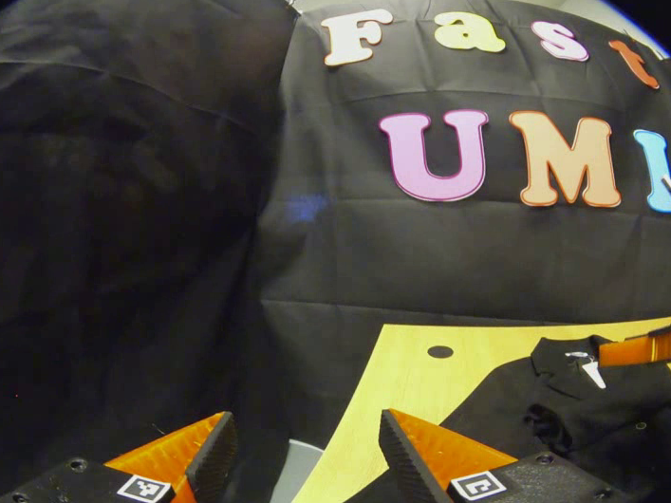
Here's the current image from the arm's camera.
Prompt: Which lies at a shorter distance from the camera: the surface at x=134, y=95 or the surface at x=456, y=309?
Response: I'd say the surface at x=134, y=95.

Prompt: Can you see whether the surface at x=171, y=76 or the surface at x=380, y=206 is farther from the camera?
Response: My answer is the surface at x=380, y=206.

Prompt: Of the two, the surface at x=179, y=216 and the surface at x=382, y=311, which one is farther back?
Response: It's the surface at x=382, y=311.

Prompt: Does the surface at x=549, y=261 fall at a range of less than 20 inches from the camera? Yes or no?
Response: no

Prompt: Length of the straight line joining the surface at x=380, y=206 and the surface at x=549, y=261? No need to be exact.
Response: They're about 21 inches apart.

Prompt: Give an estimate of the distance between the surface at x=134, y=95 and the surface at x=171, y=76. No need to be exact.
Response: approx 4 inches

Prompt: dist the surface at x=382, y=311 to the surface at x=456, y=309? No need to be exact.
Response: 9 inches

